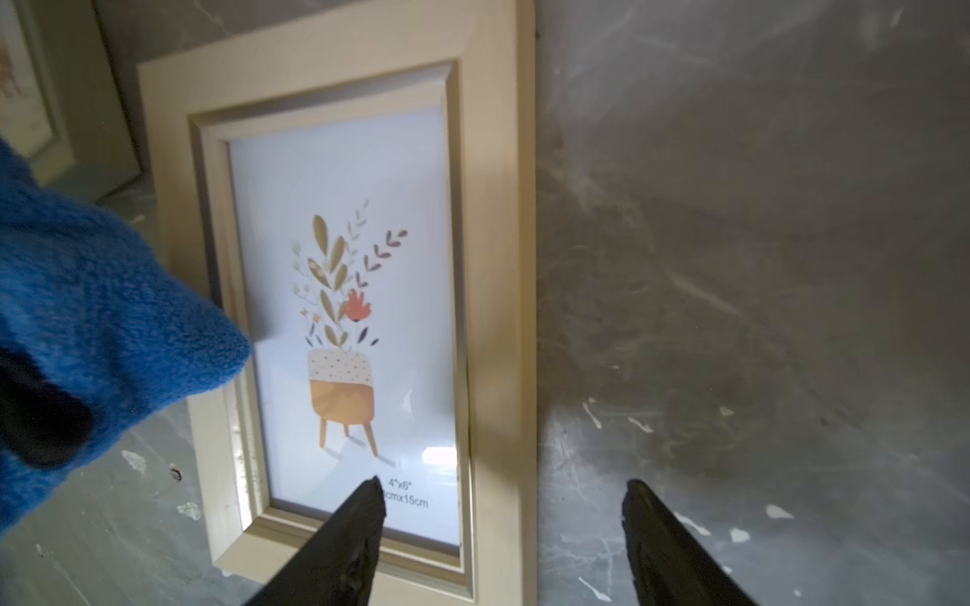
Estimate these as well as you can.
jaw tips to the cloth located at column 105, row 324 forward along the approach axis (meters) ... 0.022
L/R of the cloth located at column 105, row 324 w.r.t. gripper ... left
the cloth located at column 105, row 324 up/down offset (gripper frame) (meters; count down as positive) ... -0.039
